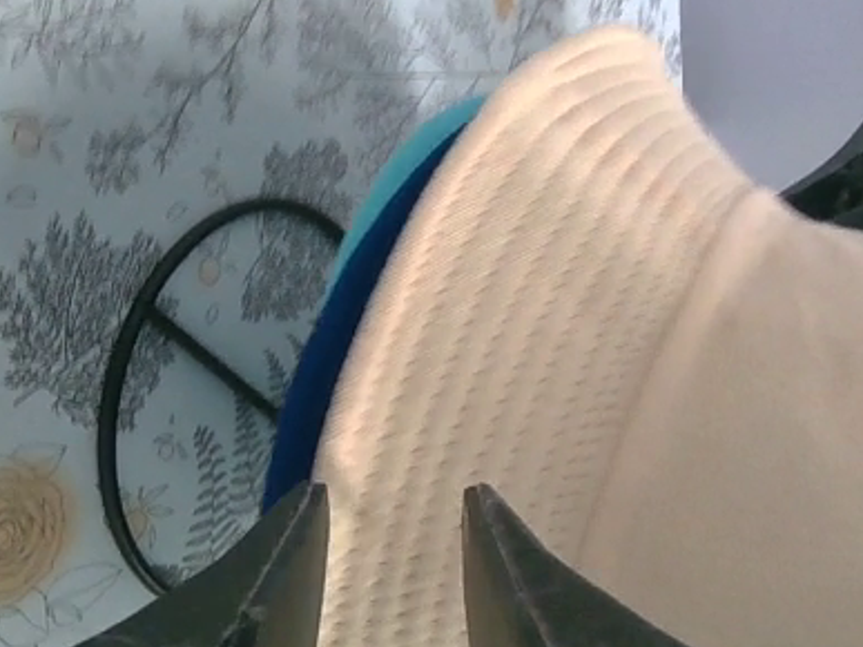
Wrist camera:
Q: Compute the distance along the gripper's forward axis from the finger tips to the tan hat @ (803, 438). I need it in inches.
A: 0.7
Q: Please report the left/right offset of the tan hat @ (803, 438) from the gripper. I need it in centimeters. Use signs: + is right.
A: 8.1
